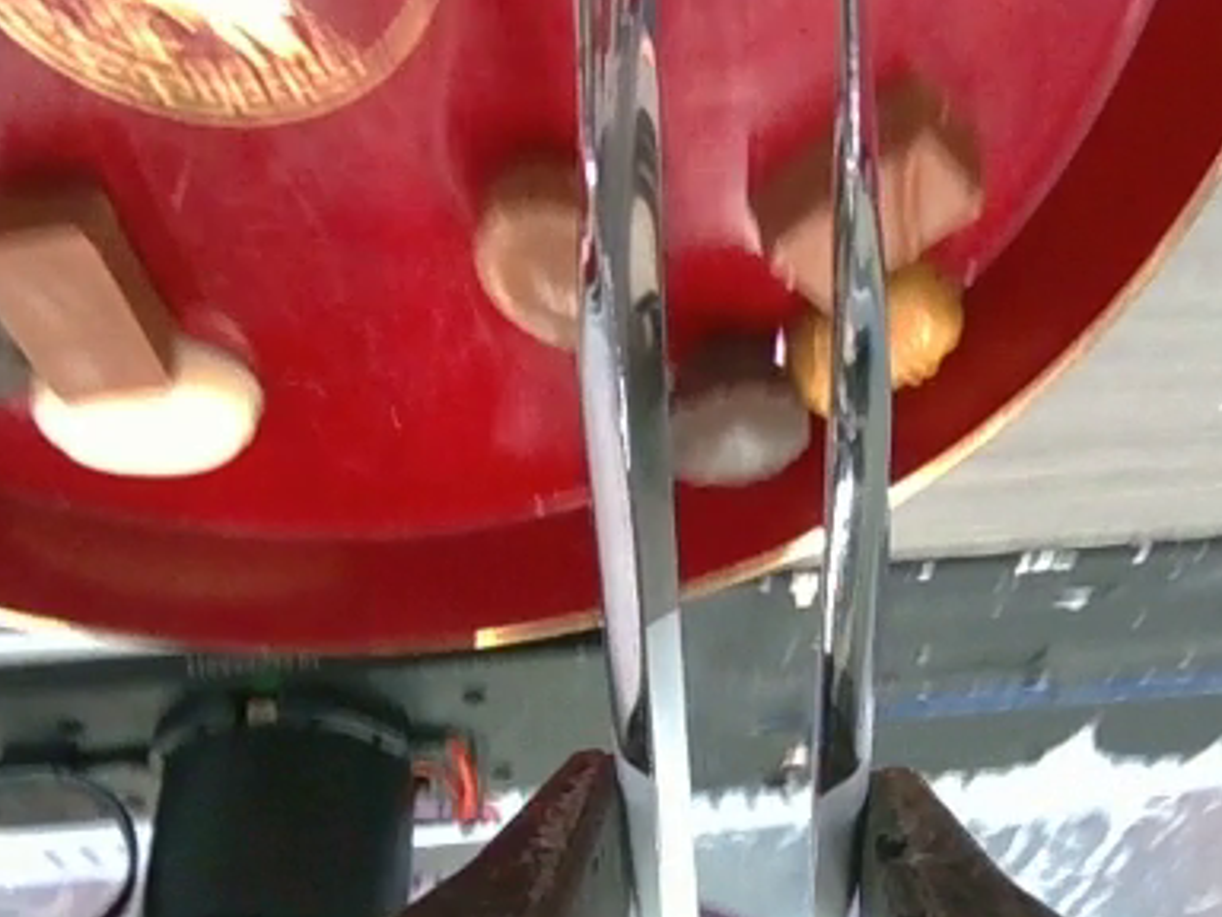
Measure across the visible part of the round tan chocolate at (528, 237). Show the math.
Real span ≈ 2.7 cm
Opposite edges: (524, 330), (532, 162)
Span in the image = √((532 − 524)² + (330 − 162)²) = 168 px
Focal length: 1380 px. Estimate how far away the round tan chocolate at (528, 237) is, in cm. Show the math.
Distance from the camera = focal length × real span ÷ span in the image = 1380 × 2.7 ÷ 168 = 22.2 cm
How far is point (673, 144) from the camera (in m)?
0.22
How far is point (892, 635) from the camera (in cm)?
35.4
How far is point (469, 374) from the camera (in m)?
0.26
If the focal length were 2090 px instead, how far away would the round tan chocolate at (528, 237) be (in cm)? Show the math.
Distance from the camera = focal length × real span ÷ span in the image = 2090 × 2.7 ÷ 168 = 33.6 cm
